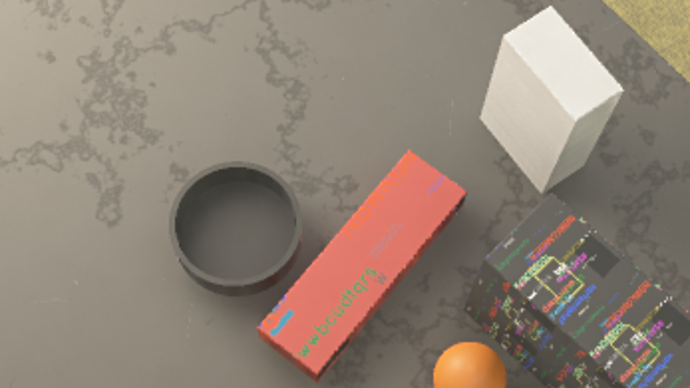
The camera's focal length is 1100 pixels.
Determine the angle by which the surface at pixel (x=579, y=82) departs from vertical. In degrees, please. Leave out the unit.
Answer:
90
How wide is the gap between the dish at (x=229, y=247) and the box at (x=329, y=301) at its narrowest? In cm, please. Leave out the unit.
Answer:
1.2
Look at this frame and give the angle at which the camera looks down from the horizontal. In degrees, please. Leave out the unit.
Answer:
67
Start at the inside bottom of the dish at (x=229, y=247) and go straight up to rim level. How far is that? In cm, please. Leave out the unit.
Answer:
2.1
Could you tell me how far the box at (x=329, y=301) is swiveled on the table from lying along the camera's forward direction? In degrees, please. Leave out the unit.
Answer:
37
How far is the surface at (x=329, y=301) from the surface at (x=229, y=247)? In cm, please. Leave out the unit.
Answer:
7.8
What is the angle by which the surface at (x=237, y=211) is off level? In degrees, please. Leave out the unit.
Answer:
0
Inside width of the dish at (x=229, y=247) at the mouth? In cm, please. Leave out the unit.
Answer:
7.4
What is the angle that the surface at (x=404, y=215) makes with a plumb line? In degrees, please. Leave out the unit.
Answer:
90
